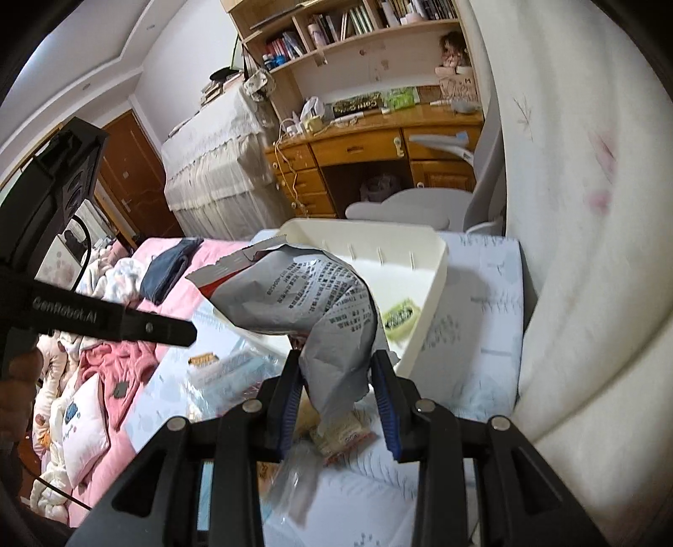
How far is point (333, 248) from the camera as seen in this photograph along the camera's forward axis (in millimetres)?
500

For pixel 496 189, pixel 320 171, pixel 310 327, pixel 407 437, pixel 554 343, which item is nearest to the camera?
pixel 407 437

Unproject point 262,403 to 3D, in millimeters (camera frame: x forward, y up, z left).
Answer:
(82, -40, 26)

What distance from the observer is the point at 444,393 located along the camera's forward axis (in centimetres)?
27.5

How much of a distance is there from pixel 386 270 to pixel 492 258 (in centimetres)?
18.9

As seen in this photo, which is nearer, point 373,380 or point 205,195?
point 373,380

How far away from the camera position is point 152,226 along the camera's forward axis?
9.099 ft

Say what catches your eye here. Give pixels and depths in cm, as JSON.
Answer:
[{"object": "large snack bag", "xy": [303, 290], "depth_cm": 11.1}]

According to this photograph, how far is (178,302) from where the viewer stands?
89.5 cm

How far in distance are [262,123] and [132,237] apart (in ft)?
8.21

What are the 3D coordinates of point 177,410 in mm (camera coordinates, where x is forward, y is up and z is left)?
(384, -228, 301)

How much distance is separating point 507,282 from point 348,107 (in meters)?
1.32

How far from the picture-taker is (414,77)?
1036mm

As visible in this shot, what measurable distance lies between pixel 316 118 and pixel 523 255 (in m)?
1.18

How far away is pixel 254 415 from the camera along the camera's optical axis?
7.5 centimetres

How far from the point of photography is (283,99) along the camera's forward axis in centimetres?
131.1

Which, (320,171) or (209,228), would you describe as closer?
(320,171)

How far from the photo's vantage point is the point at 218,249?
105.9cm
